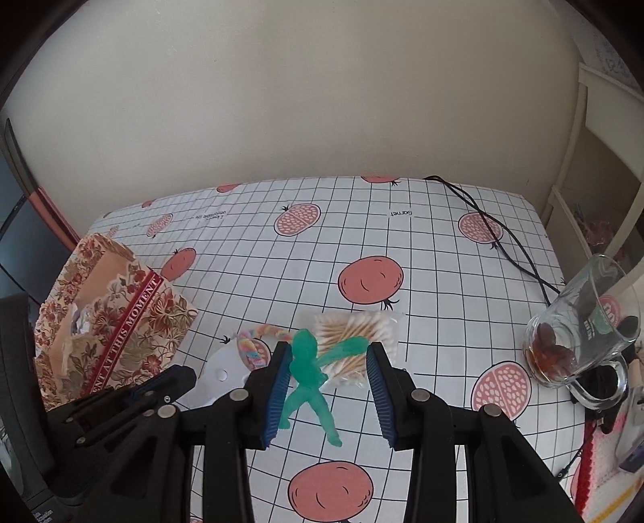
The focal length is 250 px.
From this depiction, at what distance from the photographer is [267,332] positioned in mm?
250

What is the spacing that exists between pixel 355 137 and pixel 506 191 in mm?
317

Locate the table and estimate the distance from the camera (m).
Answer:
(443, 282), 0.249 m

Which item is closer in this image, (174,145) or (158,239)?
(158,239)

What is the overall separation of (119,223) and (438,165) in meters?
0.799

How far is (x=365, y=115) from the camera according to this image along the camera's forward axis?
339 mm

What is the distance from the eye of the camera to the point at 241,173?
1.595ft

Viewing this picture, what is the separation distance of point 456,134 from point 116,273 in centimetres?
50.7

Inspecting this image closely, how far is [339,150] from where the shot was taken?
408 mm

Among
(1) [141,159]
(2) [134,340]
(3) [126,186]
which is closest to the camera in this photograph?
(2) [134,340]

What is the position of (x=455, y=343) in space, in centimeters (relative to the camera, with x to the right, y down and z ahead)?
(12.4, 6.1, 20.9)

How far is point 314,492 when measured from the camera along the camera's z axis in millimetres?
153

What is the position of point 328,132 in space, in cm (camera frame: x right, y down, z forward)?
(0.2, -26.4, 38.0)

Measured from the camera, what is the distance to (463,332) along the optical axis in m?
0.214

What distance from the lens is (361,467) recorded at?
0.162 metres

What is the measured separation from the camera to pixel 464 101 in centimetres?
26.7

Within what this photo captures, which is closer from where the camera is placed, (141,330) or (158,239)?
(141,330)

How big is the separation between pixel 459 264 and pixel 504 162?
0.271 meters
